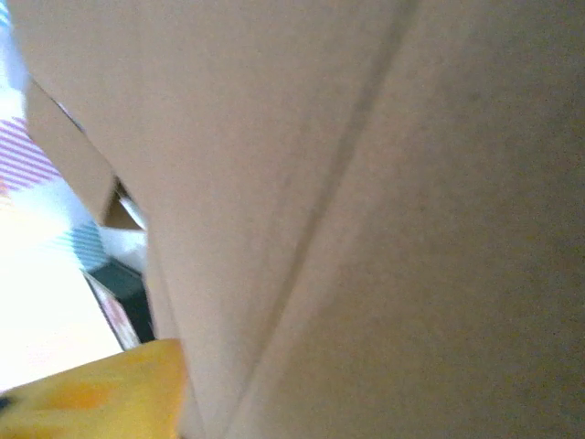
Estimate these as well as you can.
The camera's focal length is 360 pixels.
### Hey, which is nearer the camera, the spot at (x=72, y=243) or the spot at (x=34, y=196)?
spot at (x=34, y=196)

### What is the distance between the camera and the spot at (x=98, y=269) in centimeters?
49.6

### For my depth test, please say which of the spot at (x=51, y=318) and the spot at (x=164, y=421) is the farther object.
spot at (x=51, y=318)

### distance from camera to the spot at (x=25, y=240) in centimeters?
47.0

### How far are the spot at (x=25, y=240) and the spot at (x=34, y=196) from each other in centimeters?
6.7

